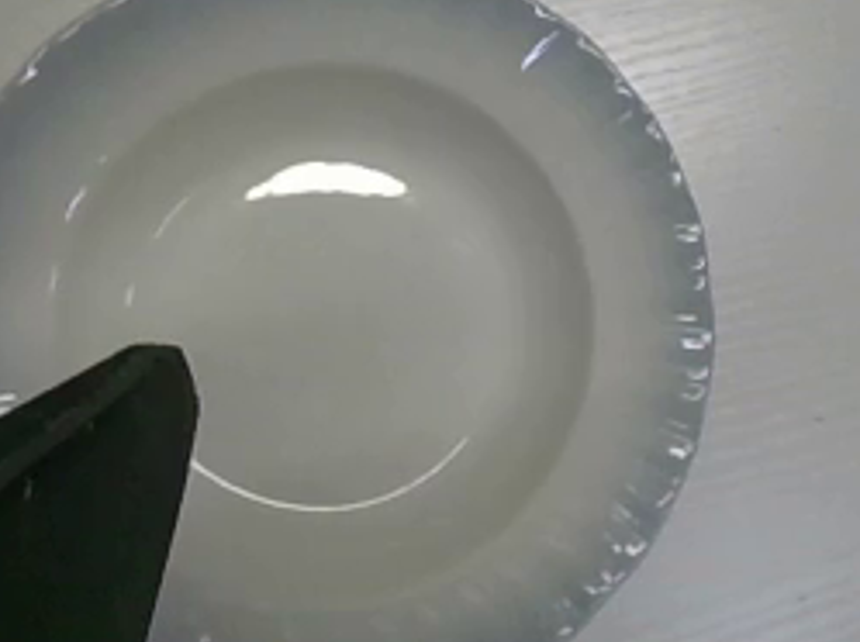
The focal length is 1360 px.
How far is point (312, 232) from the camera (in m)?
0.344
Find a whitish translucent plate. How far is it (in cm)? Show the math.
Position in the image: (347, 170)
Endpoints: (85, 18), (579, 626)
Size in pixels = √((579 − 85)² + (626 − 18)²) = 783 px
Physical size ≈ 18.2 cm
Distance = focal length × physical size ÷ size in pixels = 1360 × 18.2 ÷ 783 = 31.6 cm
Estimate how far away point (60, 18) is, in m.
0.333
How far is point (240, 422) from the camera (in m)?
0.337
